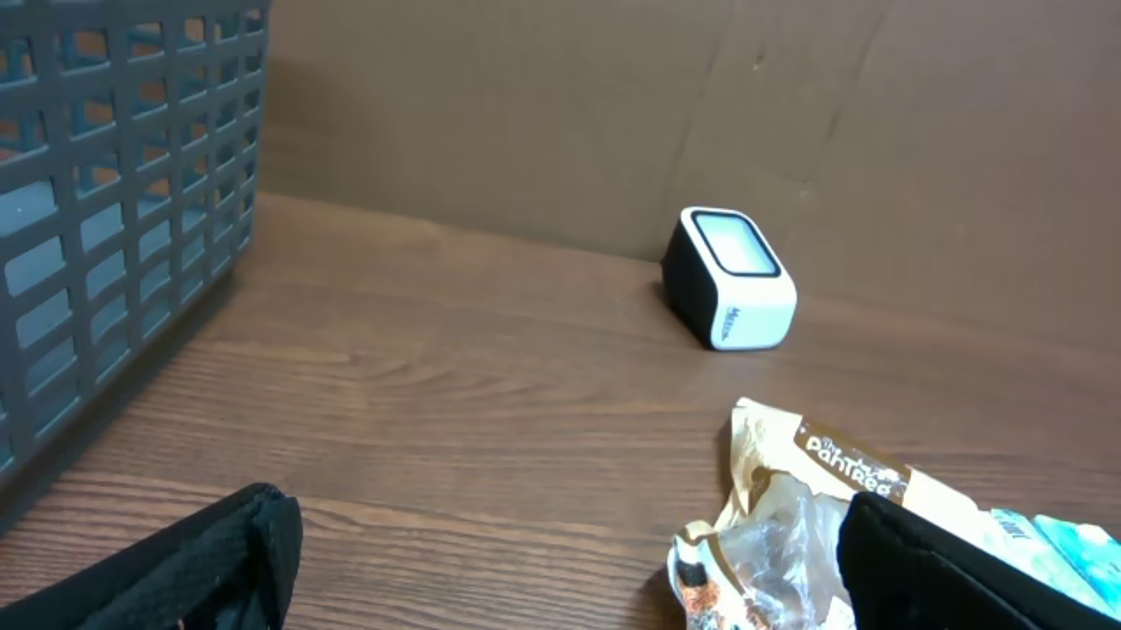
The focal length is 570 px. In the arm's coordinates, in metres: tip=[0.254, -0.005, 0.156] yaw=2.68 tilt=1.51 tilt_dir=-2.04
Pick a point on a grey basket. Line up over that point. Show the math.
Grey basket: at (130, 72)
Spot straight below the gripper: below the image
Gap right in the image: about -0.178 m
Gap up in the image: about 0.173 m
Image right, in the arm's axes = (cos(yaw), sin(yaw)) = (cos(2.68), sin(2.68)) = (-0.895, 0.445)
Image up, in the arm's axes = (-sin(yaw), cos(yaw)) = (-0.445, -0.895)
Move = gap right * image right + gap up * image up = -0.178 * (-0.895, 0.445) + 0.173 * (-0.445, -0.895) = (0.082, -0.234) m
Target = tip + move = (0.254, -0.005) + (0.082, -0.234) = (0.336, -0.239) m
Length of the move = sqrt(0.082^2 + (-0.234)^2) = 0.248 m
Already lined up (within 0.02 m)? 0.248 >= 0.02, so no
